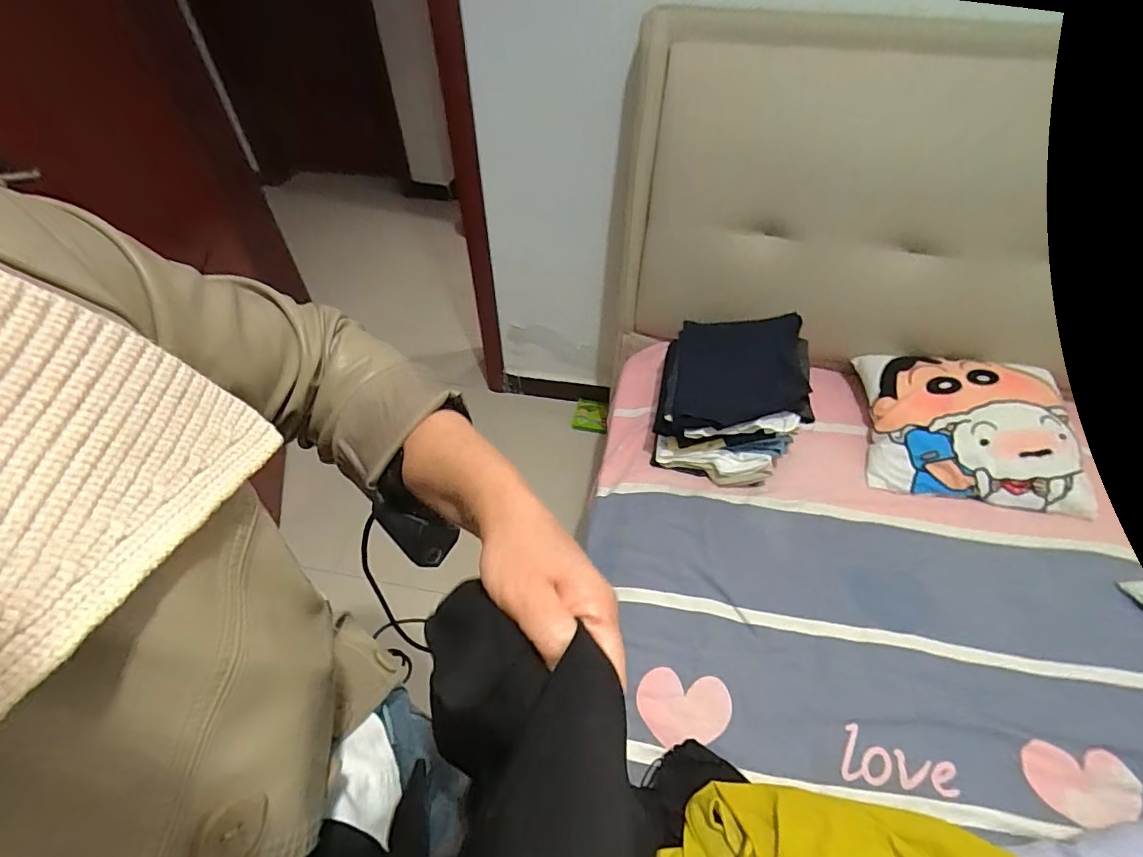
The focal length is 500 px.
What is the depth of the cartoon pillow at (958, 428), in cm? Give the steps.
Edges: (851, 360), (1095, 515)
Real size ~ 62.7 cm
Apparent size = sqrt((1095 - 851)**2 + (515 - 360)**2) = 289 px
Distance from the camera = focal length * real size / apparent size = 500 * 62.7 / 289 = 108.5 cm
